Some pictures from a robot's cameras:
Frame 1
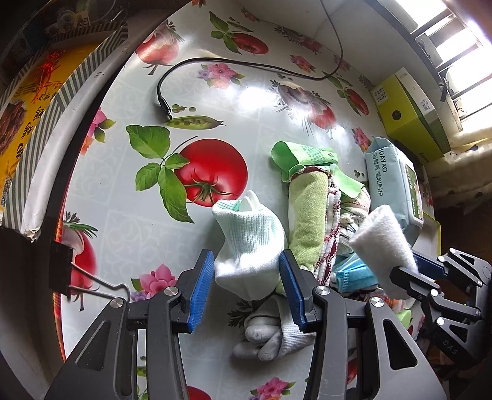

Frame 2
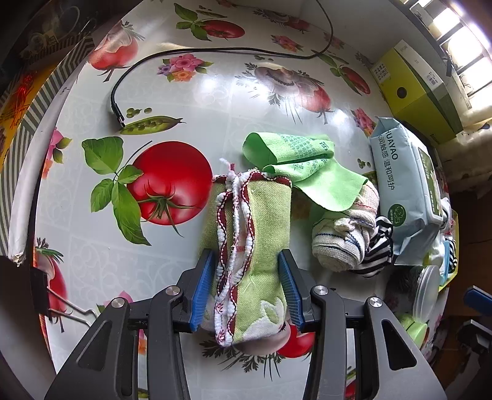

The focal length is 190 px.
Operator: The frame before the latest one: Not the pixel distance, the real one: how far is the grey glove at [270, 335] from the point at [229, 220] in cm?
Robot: 9.9
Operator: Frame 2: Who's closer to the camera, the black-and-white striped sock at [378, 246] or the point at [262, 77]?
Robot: black-and-white striped sock at [378, 246]
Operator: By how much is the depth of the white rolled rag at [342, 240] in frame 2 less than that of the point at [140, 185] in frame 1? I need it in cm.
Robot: 2.5
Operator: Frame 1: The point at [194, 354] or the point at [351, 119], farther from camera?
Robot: point at [351, 119]
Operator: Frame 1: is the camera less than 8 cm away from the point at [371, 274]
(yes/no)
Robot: No.
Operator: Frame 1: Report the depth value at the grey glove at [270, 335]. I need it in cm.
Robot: 12.4
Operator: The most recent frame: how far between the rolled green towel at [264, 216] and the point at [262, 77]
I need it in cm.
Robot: 16.7
